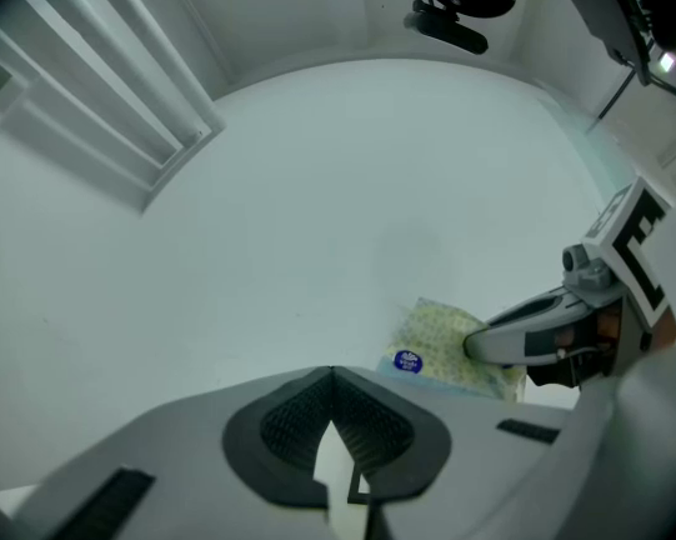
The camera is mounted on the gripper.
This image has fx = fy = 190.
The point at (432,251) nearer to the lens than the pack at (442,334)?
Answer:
nope
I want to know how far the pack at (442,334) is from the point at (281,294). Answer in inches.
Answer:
They're about 15.7 inches apart.
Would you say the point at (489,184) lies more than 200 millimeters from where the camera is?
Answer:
yep
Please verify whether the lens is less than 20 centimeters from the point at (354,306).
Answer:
nope
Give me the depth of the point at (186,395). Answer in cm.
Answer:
41.6 centimeters, roughly.
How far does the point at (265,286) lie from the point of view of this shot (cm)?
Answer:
About 47.9 centimeters.
